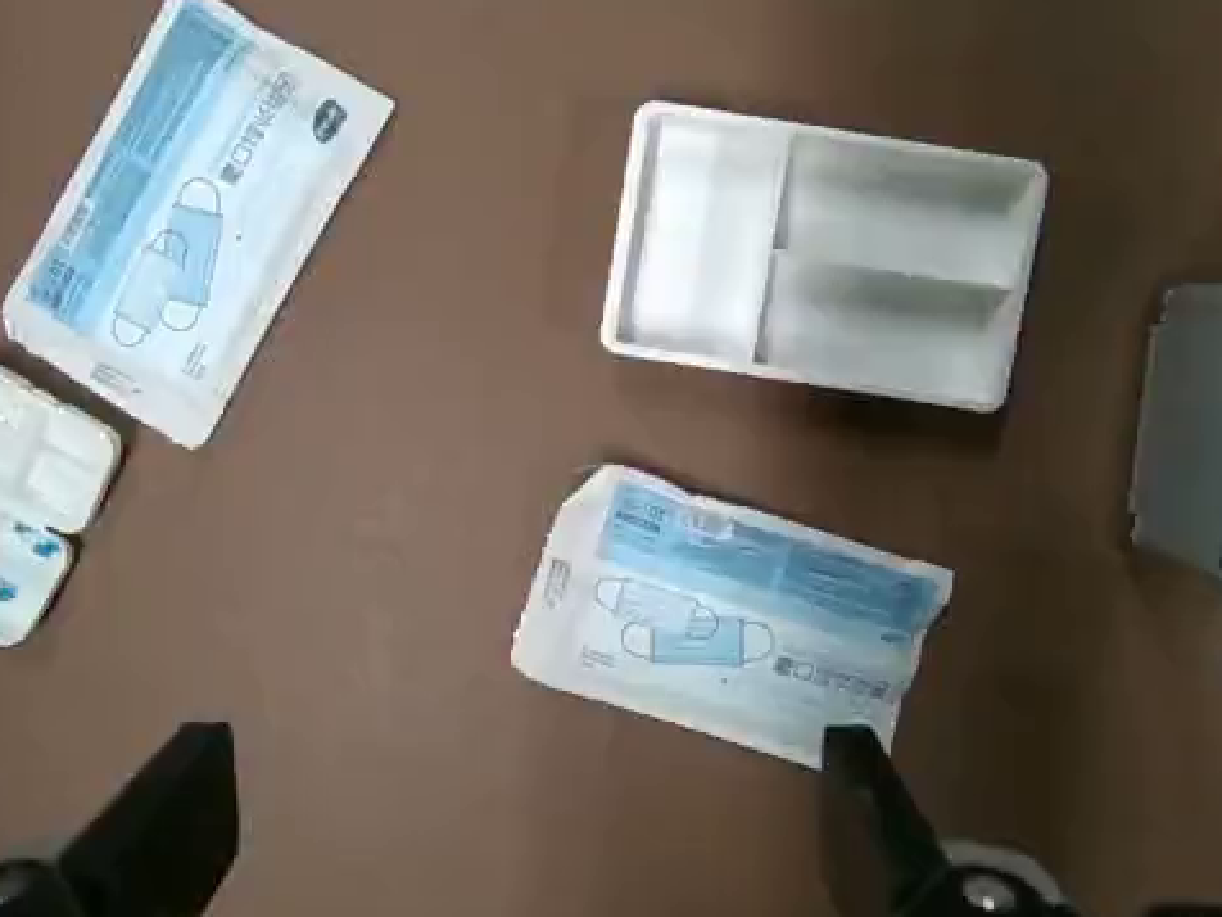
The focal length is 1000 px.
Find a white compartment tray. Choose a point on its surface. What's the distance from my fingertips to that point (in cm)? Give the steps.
Where the fingertips would meet: at (534, 740), depth ≈ 15.6 cm
White compartment tray: at (791, 250), depth ≈ 59.1 cm
Ahead = object depth - fingertip depth = 59.1 - 15.6 = 43.5 cm
Right of the fingertips ≈ 13.0 cm
Down from the fingertips ≈ -15.0 cm
Distance = √(ahead² + right² + down²) = √(43.5² + 13.0² + (-15.0)²) = 47.8 cm
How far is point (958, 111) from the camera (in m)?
0.59
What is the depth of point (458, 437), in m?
0.61
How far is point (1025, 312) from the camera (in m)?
0.60
